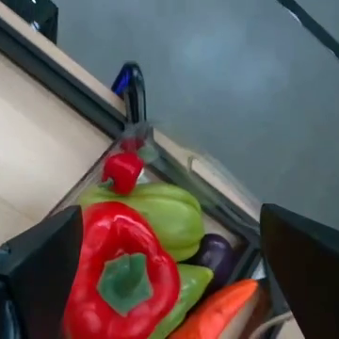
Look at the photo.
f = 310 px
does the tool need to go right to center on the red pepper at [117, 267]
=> No.
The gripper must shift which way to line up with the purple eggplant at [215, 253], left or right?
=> right
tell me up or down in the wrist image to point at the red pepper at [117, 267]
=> down
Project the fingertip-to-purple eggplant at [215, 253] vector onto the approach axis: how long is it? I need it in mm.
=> 139
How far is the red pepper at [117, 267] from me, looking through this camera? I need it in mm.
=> 164
